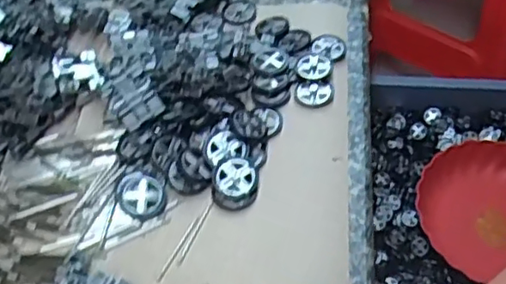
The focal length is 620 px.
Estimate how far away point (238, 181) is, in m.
0.372
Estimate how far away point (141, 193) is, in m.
0.368
